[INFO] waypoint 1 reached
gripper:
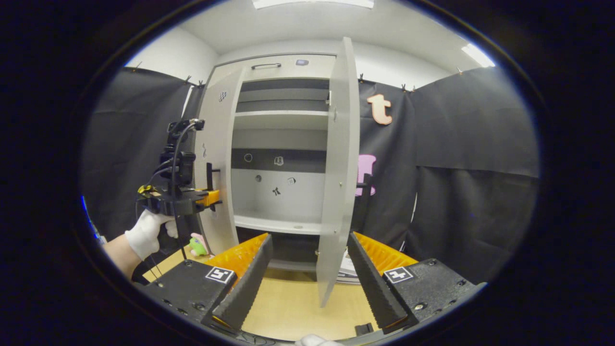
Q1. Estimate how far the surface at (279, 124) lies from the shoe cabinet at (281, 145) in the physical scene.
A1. Roughly 167 mm

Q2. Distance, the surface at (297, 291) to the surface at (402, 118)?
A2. Roughly 1362 mm

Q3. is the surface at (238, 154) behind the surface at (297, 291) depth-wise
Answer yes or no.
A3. Yes

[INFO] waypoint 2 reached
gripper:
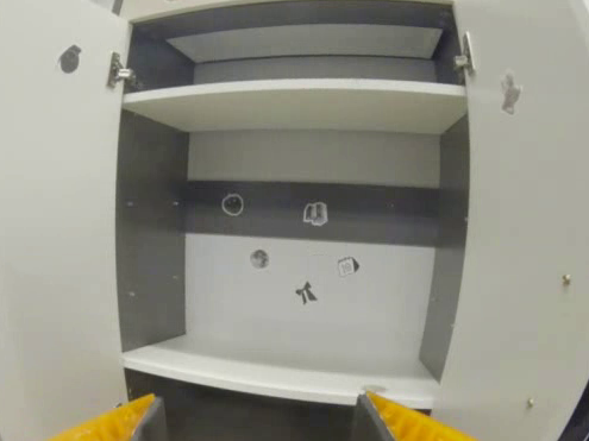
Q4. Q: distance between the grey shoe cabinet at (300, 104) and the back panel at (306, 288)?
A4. Roughly 412 mm

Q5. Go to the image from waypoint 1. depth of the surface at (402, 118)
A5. Roughly 903 mm

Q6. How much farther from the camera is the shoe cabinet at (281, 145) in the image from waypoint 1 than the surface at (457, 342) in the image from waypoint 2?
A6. 339 mm

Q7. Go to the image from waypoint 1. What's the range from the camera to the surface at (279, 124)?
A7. Roughly 588 mm

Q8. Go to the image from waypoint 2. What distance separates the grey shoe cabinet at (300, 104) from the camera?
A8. Roughly 493 mm

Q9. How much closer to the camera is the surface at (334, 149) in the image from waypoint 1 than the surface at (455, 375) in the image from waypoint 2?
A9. 64 mm

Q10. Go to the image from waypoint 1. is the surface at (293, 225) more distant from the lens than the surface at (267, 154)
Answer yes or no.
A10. No

